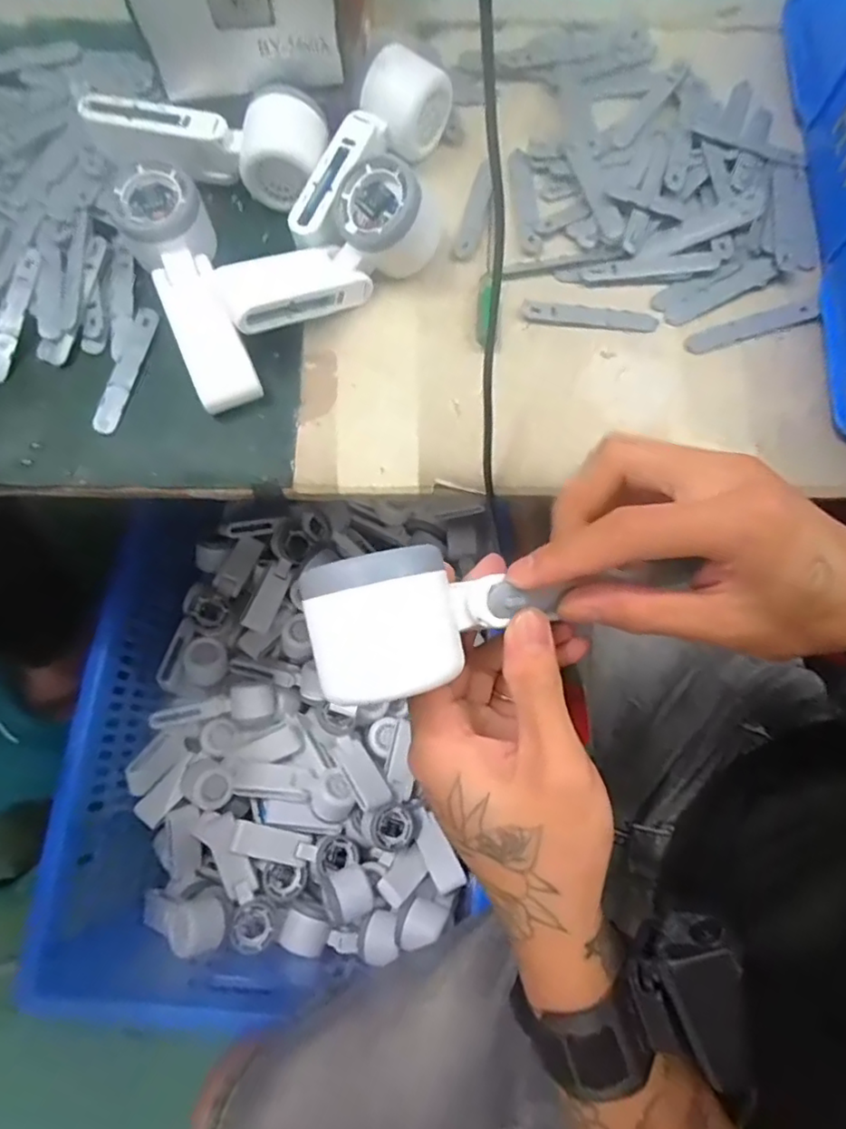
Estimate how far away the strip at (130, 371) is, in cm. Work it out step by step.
Opposite edges: (150, 308), (100, 435)
Physical size ≈ 9.4 cm
Size in pixels = √((150 - 100)² + (435 - 308)²) = 136 px
Focal length ≈ 600 px
Depth = focal length × physical size / size in pixels = 600 × 9.4 / 136 = 41.5 cm
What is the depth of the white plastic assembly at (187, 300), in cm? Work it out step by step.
Opposite edges: (140, 164), (236, 408)
Physical size ≈ 17.7 cm
Size in pixels = √((236 - 140)² + (408 - 164)²) = 262 px
Depth = focal length × physical size / size in pixels = 600 × 17.7 / 262 = 40.5 cm
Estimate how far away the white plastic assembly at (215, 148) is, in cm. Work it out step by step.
Opposite edges: (81, 96), (317, 164)
Physical size ≈ 17.5 cm
Size in pixels = √((317 - 81)² + (164 - 96)²) = 246 px
Depth = focal length × physical size / size in pixels = 600 × 17.5 / 246 = 42.7 cm
